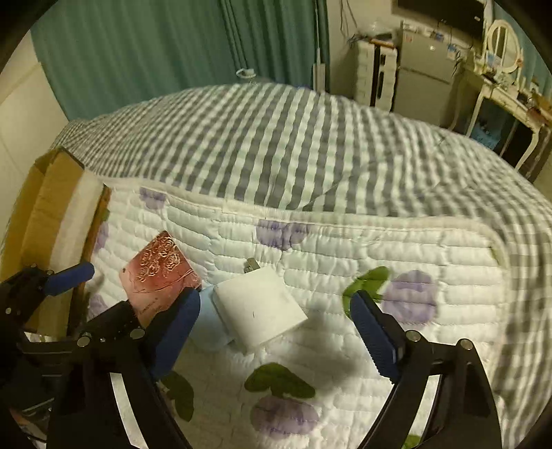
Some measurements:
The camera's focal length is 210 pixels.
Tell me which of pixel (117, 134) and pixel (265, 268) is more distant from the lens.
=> Pixel (117, 134).
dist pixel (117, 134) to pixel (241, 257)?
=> 38.3 cm.
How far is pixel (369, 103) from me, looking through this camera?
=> 120.3 cm.
